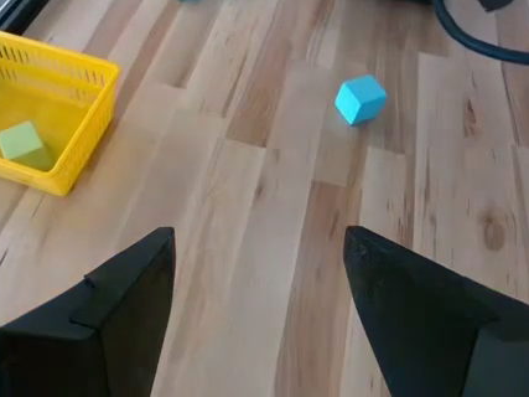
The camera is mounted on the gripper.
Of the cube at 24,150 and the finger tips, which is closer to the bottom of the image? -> The finger tips are nearer the bottom of the image than the cube at 24,150.
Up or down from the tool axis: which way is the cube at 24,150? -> To aim directly at the cube at 24,150, the end effector must shift, in its own frame, down.
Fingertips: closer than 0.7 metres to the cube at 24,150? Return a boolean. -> True
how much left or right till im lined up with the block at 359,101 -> The side-to-side move that centers the gripper on the block at 359,101 is 0.106 metres to the right.
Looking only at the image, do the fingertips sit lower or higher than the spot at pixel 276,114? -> The fingertips are lower in the image.
